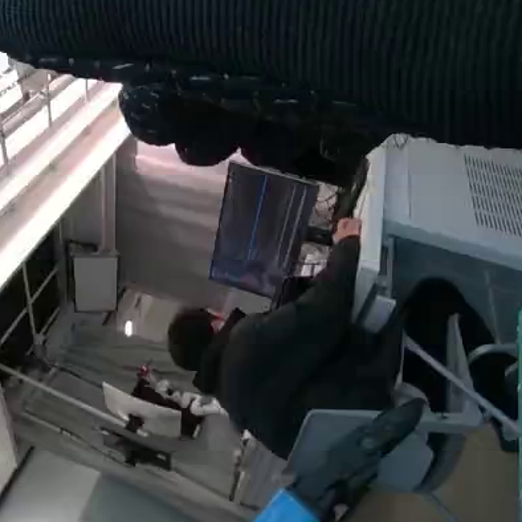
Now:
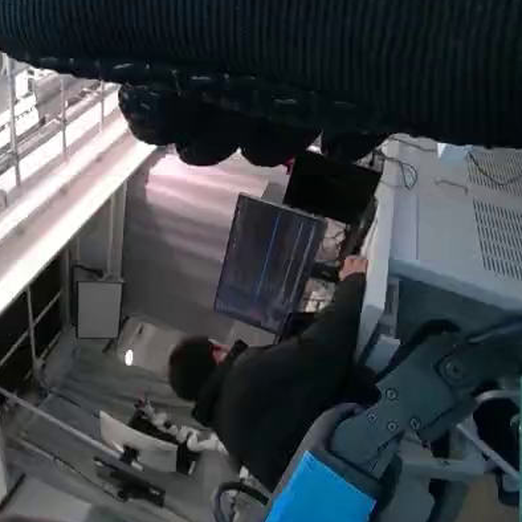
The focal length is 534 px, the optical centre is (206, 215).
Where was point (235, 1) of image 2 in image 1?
moved
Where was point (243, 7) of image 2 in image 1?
moved
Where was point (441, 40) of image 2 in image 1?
on the gripper
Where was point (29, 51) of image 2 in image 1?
on the gripper
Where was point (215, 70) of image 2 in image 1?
on the gripper
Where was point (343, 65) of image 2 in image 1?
on the gripper
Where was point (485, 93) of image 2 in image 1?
on the gripper
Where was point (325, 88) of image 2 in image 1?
on the gripper
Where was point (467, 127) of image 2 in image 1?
on the gripper
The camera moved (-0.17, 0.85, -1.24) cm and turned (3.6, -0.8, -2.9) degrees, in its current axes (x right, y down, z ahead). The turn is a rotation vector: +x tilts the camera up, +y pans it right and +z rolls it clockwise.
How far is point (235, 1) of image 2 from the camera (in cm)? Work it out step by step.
In image 1: it moved, so can't triangulate
Depth by eye ≈ 6.7 cm
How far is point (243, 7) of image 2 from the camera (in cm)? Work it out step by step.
In image 1: it moved, so can't triangulate
Depth by eye ≈ 6.7 cm
